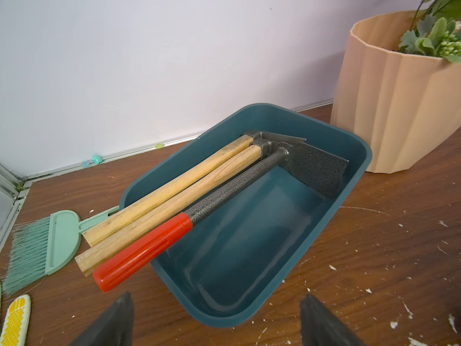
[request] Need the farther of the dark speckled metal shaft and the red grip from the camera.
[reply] the dark speckled metal shaft
